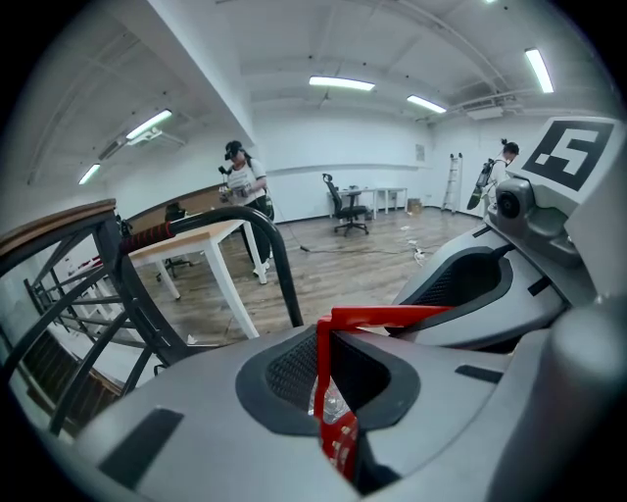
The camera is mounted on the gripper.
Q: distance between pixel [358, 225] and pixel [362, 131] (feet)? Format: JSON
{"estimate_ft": 9.9}
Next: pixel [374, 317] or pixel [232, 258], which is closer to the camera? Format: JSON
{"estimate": "pixel [374, 317]"}
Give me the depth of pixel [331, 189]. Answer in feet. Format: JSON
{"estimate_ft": 8.4}
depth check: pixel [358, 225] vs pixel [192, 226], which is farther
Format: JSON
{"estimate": "pixel [358, 225]"}
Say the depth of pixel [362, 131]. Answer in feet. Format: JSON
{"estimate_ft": 11.3}
